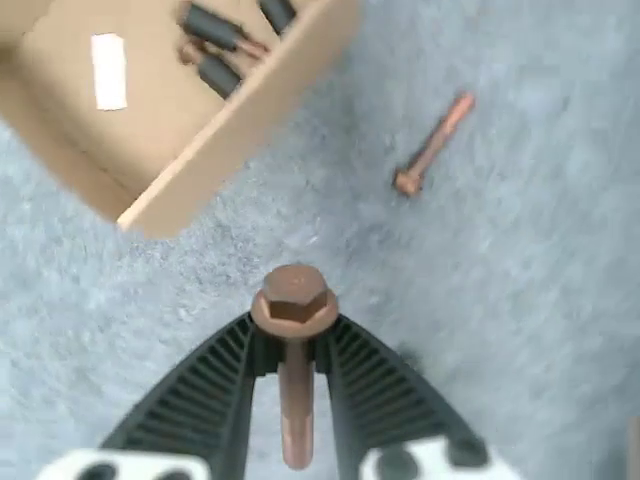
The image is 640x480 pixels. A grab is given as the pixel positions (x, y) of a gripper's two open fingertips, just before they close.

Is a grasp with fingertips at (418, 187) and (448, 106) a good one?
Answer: No

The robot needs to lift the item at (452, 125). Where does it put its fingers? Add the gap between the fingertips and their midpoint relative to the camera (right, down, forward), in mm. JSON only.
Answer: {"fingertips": [[415, 130], [454, 160]], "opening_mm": 32, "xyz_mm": [74, -61, 288]}

